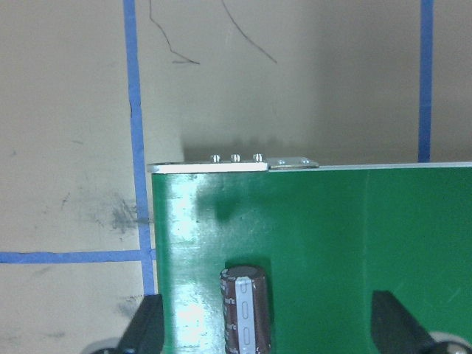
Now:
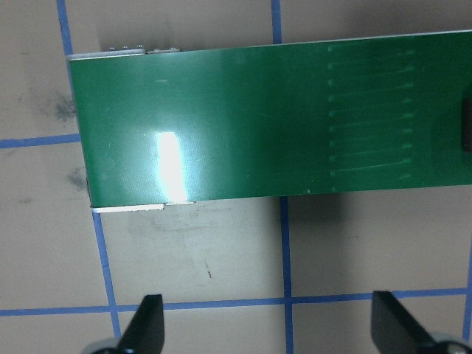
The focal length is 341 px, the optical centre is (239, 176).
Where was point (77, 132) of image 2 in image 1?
[137, 248]
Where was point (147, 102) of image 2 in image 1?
[263, 236]
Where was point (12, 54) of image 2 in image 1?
[61, 143]
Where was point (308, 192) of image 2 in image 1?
out of view
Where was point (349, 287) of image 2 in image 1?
out of view
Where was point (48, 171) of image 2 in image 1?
[92, 297]
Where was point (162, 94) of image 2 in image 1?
[286, 226]
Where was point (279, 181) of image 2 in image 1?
out of view
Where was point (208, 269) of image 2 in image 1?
out of view
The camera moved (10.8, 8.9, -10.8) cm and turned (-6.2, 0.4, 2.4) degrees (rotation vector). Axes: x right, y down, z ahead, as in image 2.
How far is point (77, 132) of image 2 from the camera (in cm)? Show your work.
Match in image 1: (137, 248)
Lens distortion: small
With the camera's turn undone = (137, 248) rotated by (6.2, -0.4, -2.4) degrees = (138, 214)
Parallax in y = 214 − 132 = 82 px
Pixels from centre = 214 − 176 = 38 px
Depth = (focal length × move down − pixels from centre × move ahead) ÷ parallax = (341 × 8.9 − 38 × (-10.8)) ÷ 82 = (3034.9 − (-410.4)) ÷ 82 = 3445.3 ÷ 82 = 42.0 cm
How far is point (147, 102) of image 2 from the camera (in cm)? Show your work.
Match in image 1: (263, 236)
Lens distortion: small
With the camera's turn undone = (263, 236) rotated by (6.2, -0.4, -2.4) degrees = (262, 198)
Parallax in x = 262 − 147 = 115 px
Pixels from centre = 262 − 239 = 23 px
Depth = (focal length × move right − pixels from centre × move ahead) ÷ parallax = (341 × 10.8 − 23 × (-10.8)) ÷ 115 = (3682.8 − (-248.4)) ÷ 115 = 3931.2 ÷ 115 = 34.2 cm
